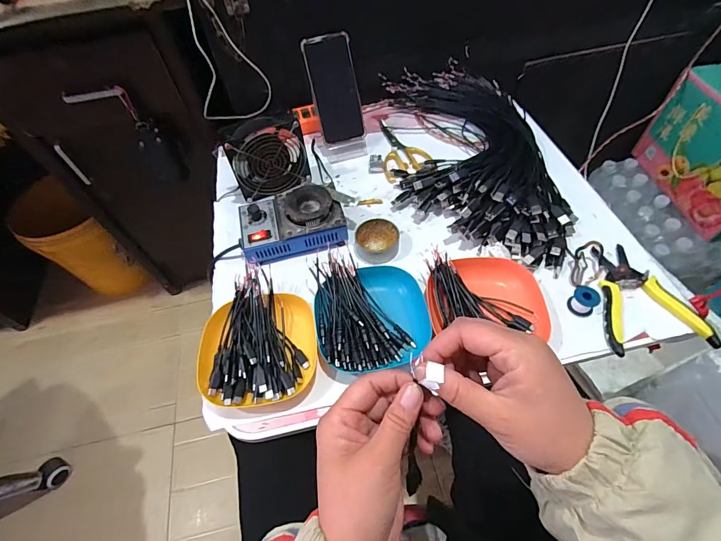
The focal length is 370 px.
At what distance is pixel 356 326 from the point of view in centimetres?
45.3

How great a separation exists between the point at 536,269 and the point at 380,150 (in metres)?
0.340

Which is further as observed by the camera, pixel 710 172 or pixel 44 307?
pixel 44 307

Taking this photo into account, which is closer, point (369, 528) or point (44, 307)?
point (369, 528)

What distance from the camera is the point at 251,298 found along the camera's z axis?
472mm

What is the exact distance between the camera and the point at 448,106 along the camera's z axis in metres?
0.715

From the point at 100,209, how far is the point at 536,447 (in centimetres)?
97.3

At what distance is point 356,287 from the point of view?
0.486 meters

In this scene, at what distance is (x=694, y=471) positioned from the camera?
8.26 inches

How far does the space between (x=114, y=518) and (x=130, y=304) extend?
56.1 centimetres

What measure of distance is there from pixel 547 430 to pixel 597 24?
2.889 feet

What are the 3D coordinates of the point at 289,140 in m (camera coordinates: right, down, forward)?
(-0.113, -0.208, 0.597)

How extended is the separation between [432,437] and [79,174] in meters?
0.851

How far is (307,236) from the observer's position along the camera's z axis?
534mm

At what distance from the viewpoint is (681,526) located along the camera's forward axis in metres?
0.196

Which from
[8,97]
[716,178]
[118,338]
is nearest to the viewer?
[8,97]

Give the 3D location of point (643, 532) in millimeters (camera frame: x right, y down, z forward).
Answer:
(152, 140, 200)

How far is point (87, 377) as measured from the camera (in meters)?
1.013

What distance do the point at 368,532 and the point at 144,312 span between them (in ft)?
3.554

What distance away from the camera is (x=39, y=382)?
1022mm

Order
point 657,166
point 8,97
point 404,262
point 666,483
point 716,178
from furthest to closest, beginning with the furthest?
1. point 657,166
2. point 716,178
3. point 8,97
4. point 404,262
5. point 666,483

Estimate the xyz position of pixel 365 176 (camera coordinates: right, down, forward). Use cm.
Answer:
(1.0, -16.3, 64.7)

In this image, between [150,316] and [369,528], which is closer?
[369,528]
